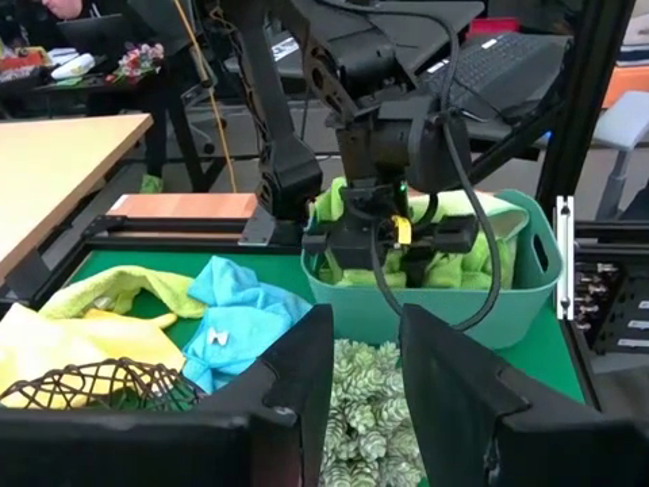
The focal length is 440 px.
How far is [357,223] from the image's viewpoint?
1.312 feet

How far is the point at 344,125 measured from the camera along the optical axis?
40.1 cm

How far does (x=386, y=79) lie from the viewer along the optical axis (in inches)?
15.48

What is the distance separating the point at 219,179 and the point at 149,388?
234.1 centimetres

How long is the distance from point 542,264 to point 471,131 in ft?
1.35

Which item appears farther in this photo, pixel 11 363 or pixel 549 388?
pixel 11 363

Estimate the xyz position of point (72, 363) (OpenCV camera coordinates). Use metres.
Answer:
(-0.285, 0.135, 0.482)

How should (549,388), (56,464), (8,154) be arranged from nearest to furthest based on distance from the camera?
(56,464) → (549,388) → (8,154)

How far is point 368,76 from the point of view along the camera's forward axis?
381mm

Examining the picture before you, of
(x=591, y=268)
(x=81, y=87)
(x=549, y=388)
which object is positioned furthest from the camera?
(x=81, y=87)

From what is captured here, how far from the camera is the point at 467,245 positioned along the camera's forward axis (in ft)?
1.30

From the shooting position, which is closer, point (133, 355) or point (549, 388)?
point (549, 388)

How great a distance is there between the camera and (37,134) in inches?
46.96

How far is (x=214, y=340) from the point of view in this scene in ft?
1.76

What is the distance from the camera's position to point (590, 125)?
0.48 metres

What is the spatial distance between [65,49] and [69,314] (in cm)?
227.2

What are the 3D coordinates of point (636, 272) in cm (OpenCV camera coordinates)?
(42.5, 4.0, 60.2)

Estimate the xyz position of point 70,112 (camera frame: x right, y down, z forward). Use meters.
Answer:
(-1.157, -0.595, 1.959)

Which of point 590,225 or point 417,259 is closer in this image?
point 417,259

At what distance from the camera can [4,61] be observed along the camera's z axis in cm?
216.8

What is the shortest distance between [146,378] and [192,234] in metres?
0.36

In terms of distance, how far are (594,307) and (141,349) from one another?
2.148 ft

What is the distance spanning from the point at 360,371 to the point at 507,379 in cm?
30.0
